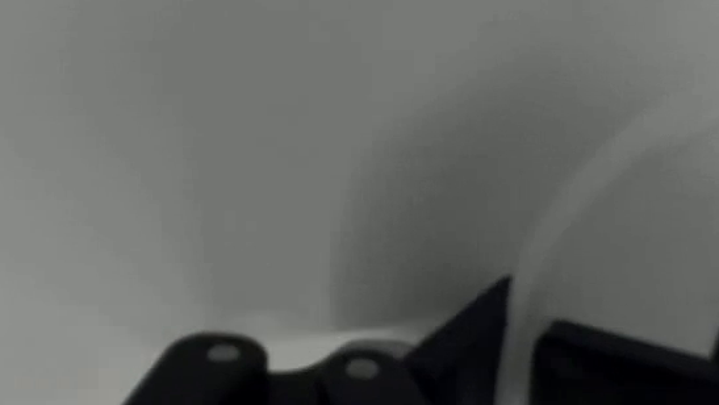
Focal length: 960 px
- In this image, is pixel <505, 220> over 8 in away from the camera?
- No.
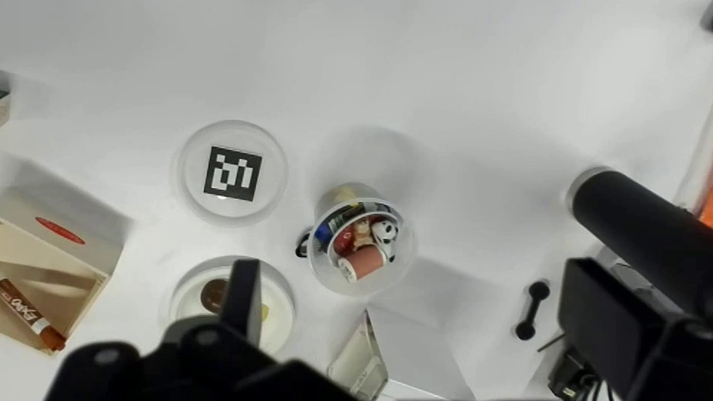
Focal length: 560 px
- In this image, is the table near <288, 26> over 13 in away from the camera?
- Yes.
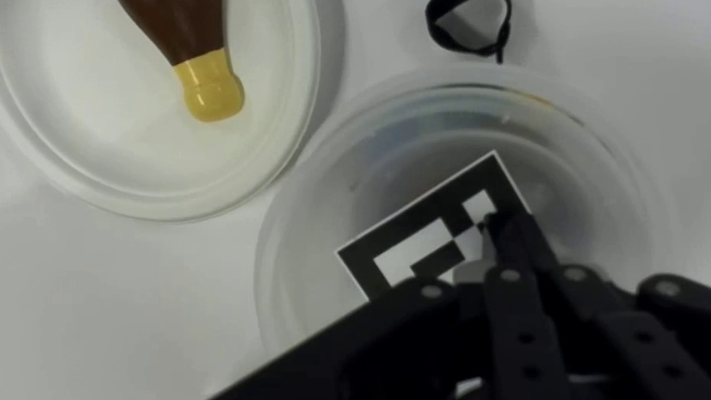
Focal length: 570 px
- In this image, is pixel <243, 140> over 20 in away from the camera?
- No.
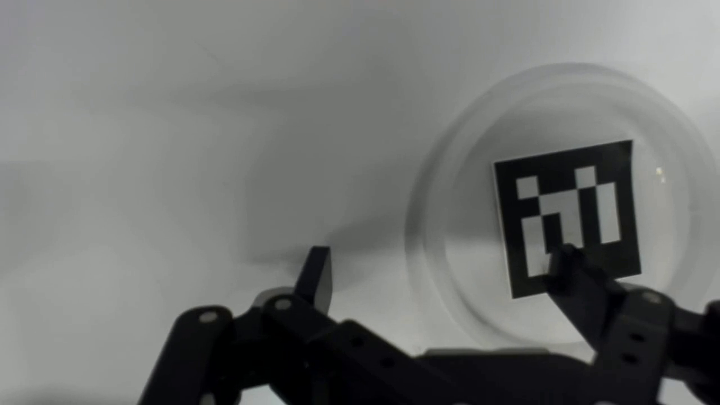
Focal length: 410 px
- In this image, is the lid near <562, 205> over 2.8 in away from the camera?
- Yes.
